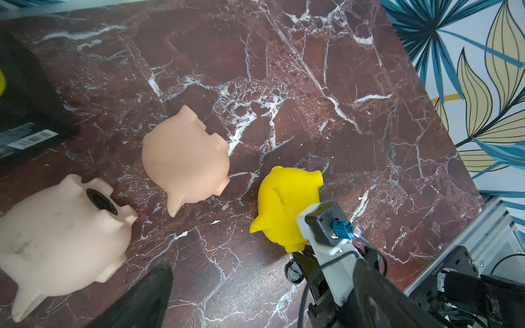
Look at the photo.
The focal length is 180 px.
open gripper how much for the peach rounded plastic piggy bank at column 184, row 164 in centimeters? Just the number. 10.1
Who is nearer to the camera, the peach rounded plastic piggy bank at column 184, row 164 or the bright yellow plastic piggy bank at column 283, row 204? peach rounded plastic piggy bank
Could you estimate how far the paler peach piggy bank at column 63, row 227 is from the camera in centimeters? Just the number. 18.2
